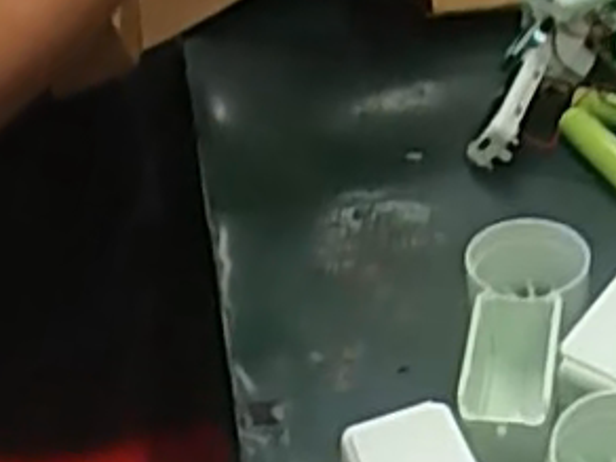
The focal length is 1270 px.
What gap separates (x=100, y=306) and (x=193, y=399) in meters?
0.09

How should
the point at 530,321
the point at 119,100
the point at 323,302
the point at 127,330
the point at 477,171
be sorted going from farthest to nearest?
the point at 127,330
the point at 119,100
the point at 477,171
the point at 323,302
the point at 530,321

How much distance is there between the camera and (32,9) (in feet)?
1.70

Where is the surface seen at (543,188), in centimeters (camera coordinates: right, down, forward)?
(9.2, -1.7, 50.0)

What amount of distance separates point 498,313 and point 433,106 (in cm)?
17.1

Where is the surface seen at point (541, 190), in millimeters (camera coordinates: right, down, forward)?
(91, -16, 499)

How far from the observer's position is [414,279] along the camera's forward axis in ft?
1.50

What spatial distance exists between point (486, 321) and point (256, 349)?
8.7cm

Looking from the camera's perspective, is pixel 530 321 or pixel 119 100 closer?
pixel 530 321

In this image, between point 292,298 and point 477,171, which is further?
point 477,171

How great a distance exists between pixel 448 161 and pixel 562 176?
0.160 ft

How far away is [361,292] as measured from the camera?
461 mm

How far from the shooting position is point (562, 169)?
50.8 cm

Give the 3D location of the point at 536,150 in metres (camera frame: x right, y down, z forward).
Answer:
(0.092, -0.033, 0.516)

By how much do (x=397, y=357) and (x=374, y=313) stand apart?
2.3cm

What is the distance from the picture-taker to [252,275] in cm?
47.7

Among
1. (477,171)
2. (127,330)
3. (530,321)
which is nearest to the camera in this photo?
(530,321)

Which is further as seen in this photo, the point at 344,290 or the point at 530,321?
the point at 344,290

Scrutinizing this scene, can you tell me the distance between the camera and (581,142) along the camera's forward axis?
1.704 ft

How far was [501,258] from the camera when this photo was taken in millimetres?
430

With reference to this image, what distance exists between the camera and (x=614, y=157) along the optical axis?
498 mm

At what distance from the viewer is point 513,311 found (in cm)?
40.9

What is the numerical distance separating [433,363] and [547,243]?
0.183 feet
